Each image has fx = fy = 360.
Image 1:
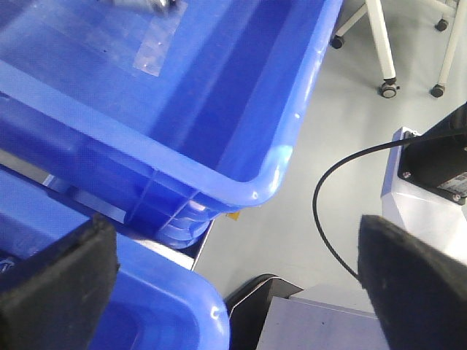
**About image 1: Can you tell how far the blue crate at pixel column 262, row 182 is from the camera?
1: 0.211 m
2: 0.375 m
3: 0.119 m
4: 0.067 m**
1

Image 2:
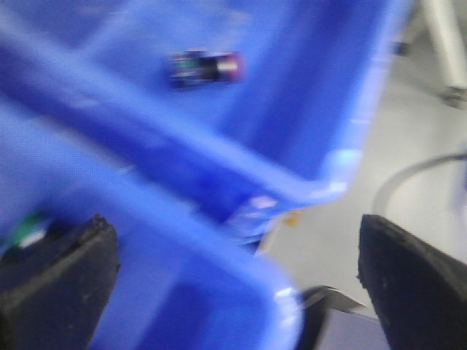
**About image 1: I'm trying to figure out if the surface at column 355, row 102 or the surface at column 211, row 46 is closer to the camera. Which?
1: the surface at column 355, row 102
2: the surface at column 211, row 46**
2

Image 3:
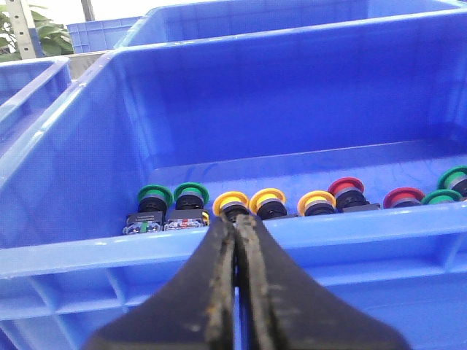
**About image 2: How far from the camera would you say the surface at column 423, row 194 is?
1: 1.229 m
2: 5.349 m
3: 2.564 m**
1

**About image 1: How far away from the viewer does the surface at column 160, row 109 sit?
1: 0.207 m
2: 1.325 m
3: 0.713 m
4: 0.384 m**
4

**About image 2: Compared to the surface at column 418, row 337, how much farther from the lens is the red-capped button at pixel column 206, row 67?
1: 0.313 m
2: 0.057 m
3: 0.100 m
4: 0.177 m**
1

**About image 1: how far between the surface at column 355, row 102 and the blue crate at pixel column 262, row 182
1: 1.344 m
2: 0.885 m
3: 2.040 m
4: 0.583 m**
1

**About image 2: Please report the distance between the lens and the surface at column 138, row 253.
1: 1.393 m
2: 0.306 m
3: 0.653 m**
2

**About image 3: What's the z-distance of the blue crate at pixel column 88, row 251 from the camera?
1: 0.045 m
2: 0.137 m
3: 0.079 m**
2

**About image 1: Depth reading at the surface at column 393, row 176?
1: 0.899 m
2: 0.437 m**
2

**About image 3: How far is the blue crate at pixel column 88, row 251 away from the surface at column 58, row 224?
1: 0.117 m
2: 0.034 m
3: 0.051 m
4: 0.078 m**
1

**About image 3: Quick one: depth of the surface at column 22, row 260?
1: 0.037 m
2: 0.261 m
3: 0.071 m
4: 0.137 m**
4

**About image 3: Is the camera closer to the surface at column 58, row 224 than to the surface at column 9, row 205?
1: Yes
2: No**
2

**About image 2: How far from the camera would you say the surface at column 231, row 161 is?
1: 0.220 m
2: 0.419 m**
1

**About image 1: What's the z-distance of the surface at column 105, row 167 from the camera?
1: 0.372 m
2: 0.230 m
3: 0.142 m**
2

